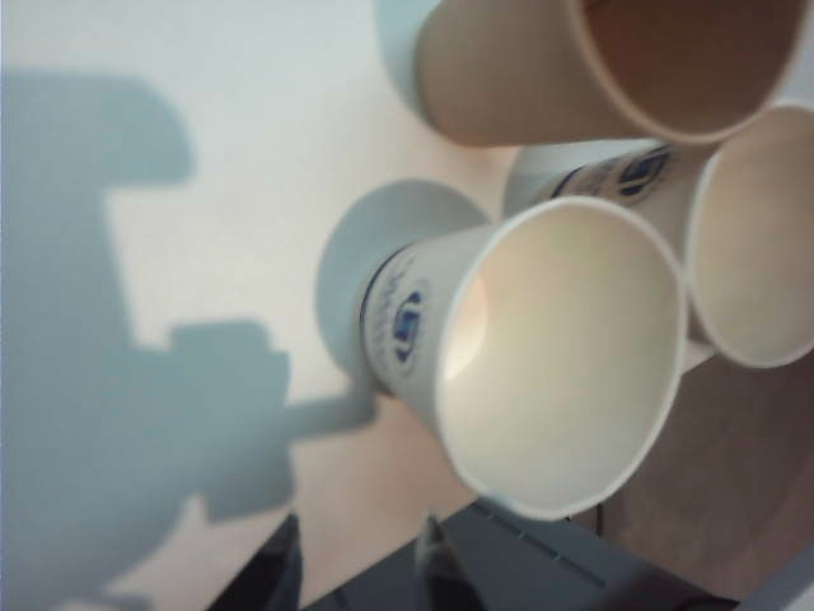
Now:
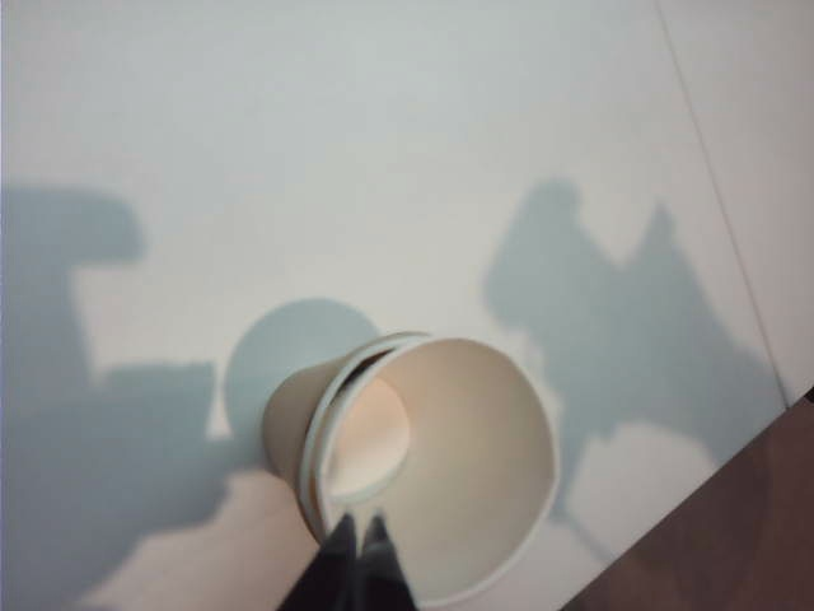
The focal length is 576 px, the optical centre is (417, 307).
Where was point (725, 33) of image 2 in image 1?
out of view
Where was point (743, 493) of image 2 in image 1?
[792, 390]
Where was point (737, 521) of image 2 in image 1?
[780, 416]
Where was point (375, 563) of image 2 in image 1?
on the gripper
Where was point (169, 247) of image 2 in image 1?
out of view
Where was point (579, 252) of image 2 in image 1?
out of view
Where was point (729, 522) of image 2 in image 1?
[772, 416]
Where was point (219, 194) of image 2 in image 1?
out of view
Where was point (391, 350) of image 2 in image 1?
moved
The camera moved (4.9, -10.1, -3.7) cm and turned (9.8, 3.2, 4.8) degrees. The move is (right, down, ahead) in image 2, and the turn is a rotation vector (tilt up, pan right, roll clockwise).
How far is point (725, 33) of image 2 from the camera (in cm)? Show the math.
Same point in image 1: out of view, so can't triangulate
Estimated depth ≈ 42.9 cm
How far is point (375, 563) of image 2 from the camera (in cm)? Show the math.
Same point in image 1: it moves with the camera, so can't triangulate
Estimated depth ≈ 8.4 cm
